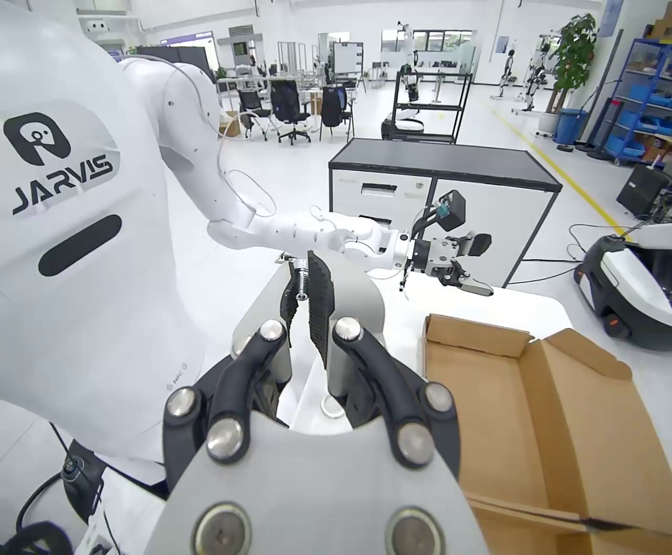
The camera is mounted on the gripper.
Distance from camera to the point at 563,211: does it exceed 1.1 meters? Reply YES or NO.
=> YES
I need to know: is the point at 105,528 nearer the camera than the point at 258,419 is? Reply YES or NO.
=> NO
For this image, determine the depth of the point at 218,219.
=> From the lens, the point at 218,219 is about 0.522 meters away.
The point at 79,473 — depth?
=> Looking through the camera, the point at 79,473 is about 0.673 meters away.
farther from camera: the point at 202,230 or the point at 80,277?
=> Between the point at 202,230 and the point at 80,277, the more distant from the lens is the point at 202,230.
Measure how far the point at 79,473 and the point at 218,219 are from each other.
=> The point at 218,219 lies at a distance from the point at 79,473 of about 0.864 meters.
